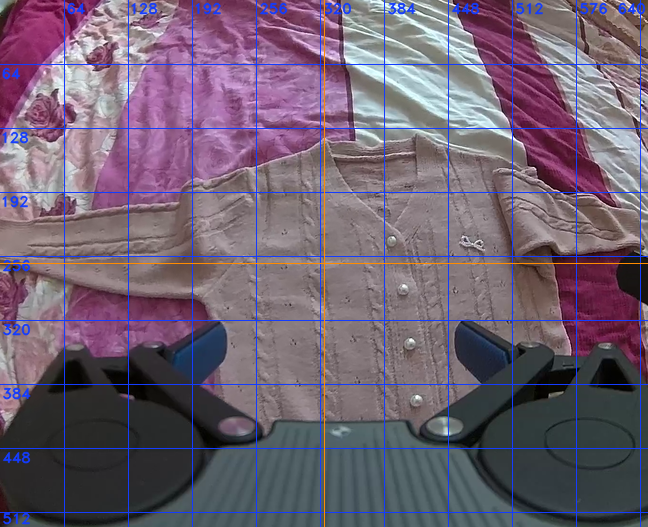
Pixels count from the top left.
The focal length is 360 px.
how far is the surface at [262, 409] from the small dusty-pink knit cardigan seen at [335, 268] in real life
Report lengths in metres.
0.199 meters
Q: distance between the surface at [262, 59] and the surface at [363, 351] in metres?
0.555 meters
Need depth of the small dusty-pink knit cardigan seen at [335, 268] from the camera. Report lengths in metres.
0.455 meters
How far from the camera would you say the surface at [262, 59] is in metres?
0.596 meters
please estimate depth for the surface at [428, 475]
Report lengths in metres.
0.049 meters
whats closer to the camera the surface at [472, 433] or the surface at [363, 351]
The surface at [472, 433]
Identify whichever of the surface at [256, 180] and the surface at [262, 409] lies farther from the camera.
The surface at [256, 180]
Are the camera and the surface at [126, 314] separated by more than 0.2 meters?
Yes
